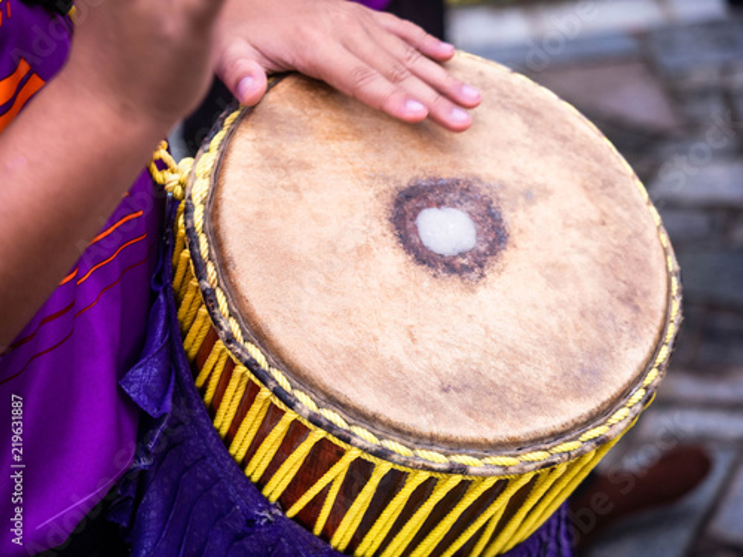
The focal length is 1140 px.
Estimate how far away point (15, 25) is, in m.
0.596
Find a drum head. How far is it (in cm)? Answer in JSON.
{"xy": [428, 305], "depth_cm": 64.3}
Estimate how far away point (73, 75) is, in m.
0.495
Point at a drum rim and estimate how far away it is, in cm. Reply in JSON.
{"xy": [363, 435], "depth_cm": 60.5}
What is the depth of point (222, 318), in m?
0.625
